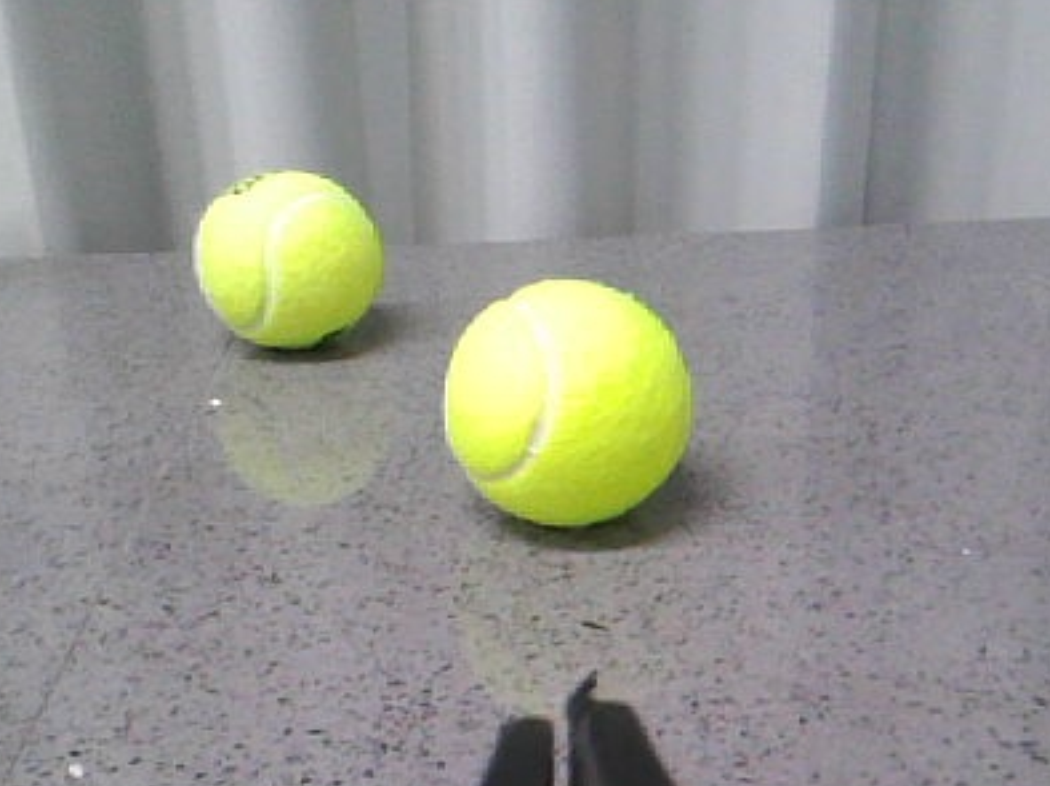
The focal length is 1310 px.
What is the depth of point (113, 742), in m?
0.27
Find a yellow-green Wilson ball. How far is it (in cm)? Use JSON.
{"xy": [283, 246], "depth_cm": 45.8}
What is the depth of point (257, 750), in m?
0.27
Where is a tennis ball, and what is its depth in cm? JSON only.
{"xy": [568, 379], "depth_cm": 32.6}
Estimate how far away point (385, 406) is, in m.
0.44
